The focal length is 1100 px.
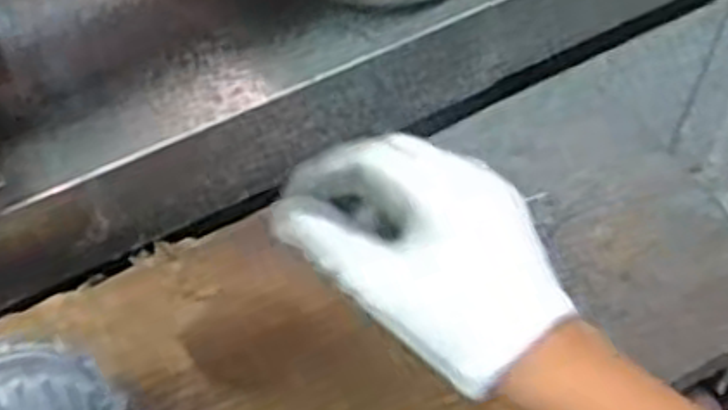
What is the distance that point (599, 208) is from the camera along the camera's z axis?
0.683 metres

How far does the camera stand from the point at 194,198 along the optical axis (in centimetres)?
65.6

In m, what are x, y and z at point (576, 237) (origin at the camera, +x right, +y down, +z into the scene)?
(0.130, 0.020, 0.672)

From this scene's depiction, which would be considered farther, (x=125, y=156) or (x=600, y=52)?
(x=600, y=52)

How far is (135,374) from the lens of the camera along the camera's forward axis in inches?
22.89

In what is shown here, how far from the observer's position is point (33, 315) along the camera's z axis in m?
0.607

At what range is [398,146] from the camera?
45.2 cm

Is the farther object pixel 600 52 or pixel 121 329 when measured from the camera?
pixel 600 52

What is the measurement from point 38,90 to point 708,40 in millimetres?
531

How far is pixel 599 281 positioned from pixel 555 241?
0.125 feet

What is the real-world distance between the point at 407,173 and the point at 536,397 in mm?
104

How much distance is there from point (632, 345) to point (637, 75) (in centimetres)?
26.4

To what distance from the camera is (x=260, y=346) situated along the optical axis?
59.2cm

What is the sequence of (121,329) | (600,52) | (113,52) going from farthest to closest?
(600,52)
(113,52)
(121,329)

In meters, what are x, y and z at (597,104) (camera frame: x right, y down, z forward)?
(0.160, -0.069, 0.752)

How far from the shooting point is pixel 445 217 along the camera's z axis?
0.446 meters

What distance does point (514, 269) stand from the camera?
1.489ft

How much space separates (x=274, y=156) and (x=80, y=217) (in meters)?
0.121

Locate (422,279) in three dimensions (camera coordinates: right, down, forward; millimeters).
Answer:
(24, 30, 446)

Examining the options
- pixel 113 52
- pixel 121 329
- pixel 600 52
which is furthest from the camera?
pixel 600 52

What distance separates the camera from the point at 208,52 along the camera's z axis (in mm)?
667

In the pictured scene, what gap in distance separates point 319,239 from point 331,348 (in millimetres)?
147
